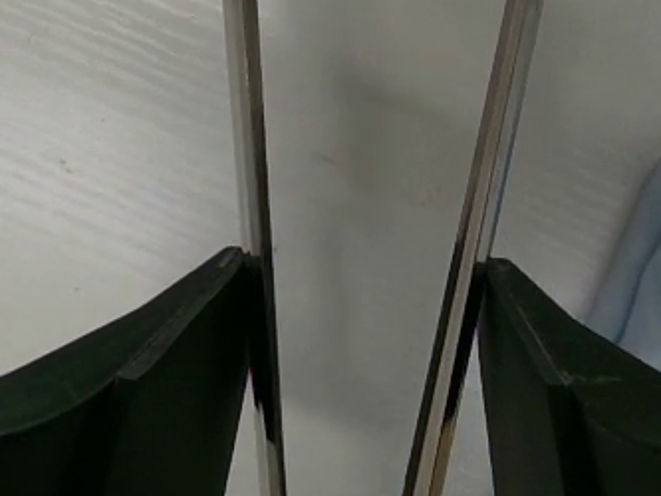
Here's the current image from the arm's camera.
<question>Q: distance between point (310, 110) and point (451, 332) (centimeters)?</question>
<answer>6.5cm.</answer>
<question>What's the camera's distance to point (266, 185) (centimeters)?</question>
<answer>18.3cm.</answer>
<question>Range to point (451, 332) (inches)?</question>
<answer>7.7in.</answer>
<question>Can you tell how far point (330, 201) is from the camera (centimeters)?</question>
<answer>18.4cm.</answer>
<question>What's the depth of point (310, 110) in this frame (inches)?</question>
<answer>6.9in.</answer>
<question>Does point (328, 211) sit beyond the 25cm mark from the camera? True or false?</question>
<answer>False.</answer>
